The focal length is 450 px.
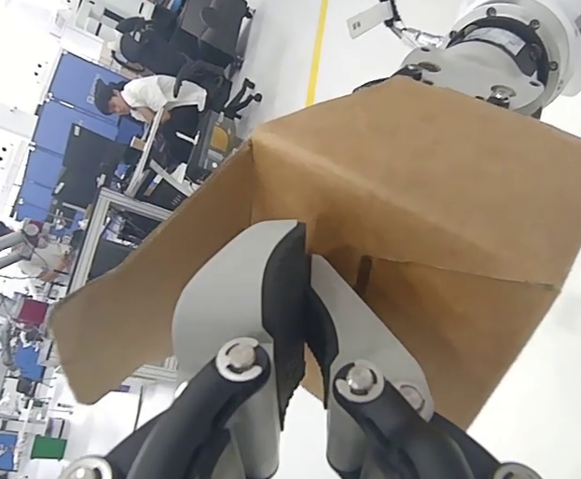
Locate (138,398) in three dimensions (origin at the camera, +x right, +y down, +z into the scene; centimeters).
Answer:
(-139.4, 145.5, 401.3)

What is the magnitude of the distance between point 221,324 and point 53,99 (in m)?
7.885

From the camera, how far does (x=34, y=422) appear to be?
6266 mm

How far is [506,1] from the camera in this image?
262 millimetres

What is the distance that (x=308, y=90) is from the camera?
288.3 cm

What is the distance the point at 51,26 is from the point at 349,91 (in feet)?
23.704

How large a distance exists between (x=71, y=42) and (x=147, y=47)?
4.689 m

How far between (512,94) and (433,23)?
6.696 ft

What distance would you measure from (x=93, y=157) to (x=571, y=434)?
3237 mm

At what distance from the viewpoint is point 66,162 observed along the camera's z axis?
3123 mm

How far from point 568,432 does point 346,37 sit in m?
2.642

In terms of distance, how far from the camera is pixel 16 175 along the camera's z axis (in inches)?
277.50

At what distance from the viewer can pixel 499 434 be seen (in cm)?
45.8

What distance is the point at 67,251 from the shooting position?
345.1cm

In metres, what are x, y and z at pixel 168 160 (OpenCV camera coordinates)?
(-0.918, -0.591, 3.400)

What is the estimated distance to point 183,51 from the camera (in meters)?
4.043

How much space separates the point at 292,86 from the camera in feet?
10.380

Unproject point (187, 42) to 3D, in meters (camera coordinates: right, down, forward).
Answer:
(-0.933, -1.792, 4.130)
